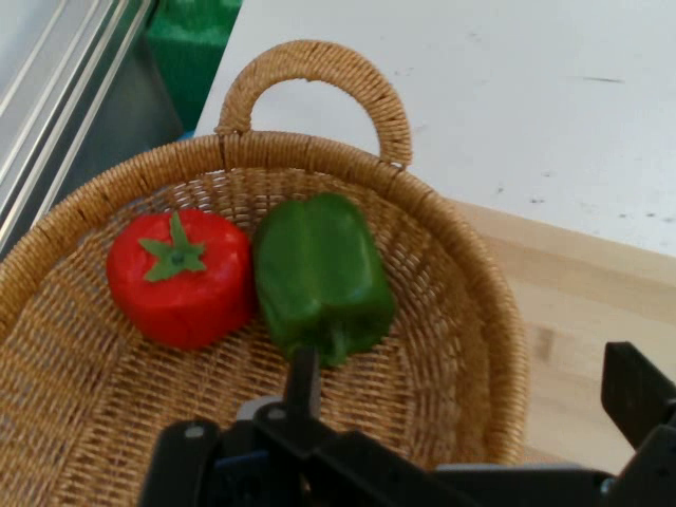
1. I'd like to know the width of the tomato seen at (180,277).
7.2 cm.
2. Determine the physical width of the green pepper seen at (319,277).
6.5 cm.
